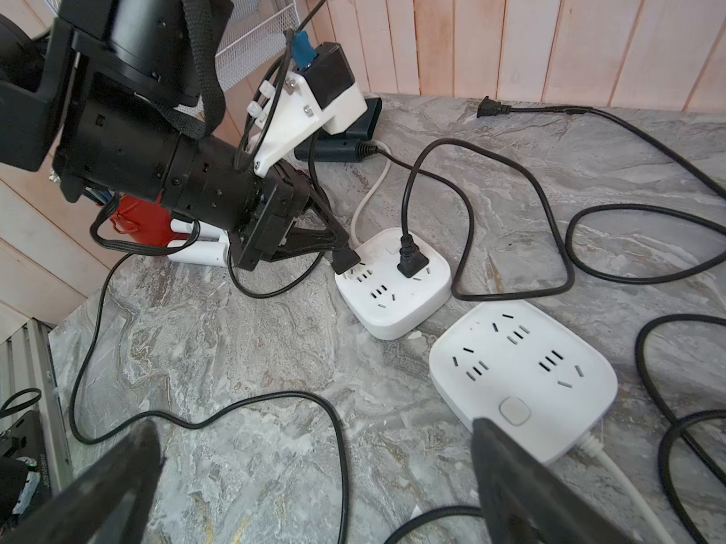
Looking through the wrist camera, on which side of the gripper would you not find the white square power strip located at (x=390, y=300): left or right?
Left.
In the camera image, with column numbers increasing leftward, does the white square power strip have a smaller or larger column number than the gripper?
Smaller.
